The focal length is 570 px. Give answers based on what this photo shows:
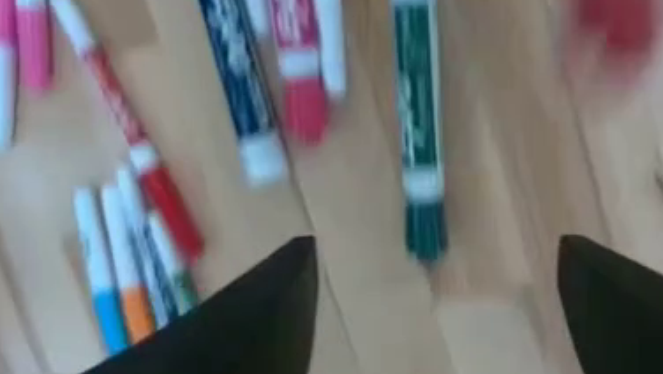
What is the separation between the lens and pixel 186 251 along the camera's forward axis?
274 mm

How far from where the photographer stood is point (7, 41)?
0.276 m

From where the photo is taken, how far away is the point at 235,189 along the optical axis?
10.55 inches

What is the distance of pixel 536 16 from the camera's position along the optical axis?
8.43 inches

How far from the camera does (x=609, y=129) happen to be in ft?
0.707

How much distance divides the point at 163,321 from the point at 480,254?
15.4cm

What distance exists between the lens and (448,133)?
0.768ft

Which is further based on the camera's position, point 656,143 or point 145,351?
point 656,143

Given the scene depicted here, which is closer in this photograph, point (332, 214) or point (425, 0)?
point (425, 0)

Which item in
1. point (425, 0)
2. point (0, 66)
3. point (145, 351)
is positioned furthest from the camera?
point (0, 66)

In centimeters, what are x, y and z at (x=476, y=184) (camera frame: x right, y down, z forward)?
(6.1, -0.1, 23.5)

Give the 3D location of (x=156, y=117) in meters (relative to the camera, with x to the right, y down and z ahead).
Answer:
(-0.080, -0.033, 0.272)

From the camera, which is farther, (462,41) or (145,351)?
(462,41)

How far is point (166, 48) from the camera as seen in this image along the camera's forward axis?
263mm

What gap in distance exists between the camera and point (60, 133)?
0.289m

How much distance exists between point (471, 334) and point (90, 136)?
201 mm

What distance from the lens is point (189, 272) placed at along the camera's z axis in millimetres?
282

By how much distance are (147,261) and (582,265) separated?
230 millimetres

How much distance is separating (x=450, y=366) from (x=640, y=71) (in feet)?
0.488

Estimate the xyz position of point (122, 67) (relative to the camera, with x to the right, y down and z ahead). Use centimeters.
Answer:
(-9.6, -5.5, 27.1)

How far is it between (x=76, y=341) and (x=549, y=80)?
10.53 inches

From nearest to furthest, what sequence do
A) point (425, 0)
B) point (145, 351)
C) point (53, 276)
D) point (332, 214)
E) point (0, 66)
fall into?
point (145, 351)
point (425, 0)
point (332, 214)
point (0, 66)
point (53, 276)

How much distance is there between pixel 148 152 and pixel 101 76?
0.040 meters
